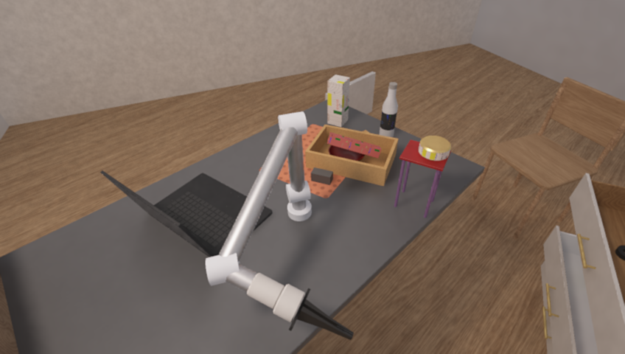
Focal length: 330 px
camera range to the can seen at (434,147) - 92.0 centimeters
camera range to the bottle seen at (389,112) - 130.9 centimeters
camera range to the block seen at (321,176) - 116.2 centimeters
